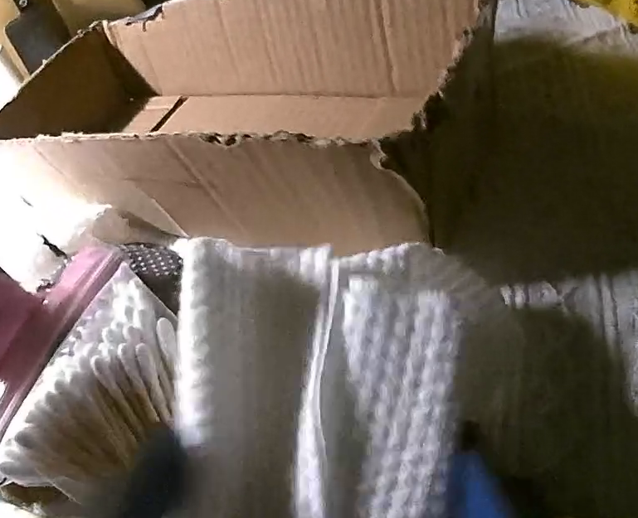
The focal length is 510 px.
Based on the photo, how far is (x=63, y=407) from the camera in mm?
119

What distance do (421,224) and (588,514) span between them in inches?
3.77

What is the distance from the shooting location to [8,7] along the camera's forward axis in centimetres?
35.3

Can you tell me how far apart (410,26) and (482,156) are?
0.233 ft

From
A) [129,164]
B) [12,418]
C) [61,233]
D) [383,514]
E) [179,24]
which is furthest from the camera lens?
[179,24]

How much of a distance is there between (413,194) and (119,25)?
264 millimetres

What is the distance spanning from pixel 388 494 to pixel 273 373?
37mm

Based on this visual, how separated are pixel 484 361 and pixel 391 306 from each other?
0.100 feet

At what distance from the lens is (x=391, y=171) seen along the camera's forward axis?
127mm

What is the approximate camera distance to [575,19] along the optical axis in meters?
0.274

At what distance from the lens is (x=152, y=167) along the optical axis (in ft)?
0.570

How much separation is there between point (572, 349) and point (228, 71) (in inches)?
9.52

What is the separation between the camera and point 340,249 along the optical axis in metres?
0.175

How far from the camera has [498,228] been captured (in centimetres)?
18.4

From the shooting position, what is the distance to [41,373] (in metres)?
0.130

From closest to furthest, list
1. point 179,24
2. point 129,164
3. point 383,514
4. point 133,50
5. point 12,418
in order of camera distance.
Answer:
point 383,514 → point 12,418 → point 129,164 → point 179,24 → point 133,50

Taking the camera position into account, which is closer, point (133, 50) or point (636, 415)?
point (636, 415)

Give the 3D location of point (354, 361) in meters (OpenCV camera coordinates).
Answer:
(0.008, 0.022, 0.110)

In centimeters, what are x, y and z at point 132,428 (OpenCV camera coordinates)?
(-5.0, 4.4, 12.4)

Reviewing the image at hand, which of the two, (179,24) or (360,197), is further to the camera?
(179,24)

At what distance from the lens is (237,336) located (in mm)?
111

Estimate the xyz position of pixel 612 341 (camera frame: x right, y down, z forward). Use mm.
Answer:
(93, 25, 142)

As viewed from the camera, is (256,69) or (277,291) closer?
(277,291)
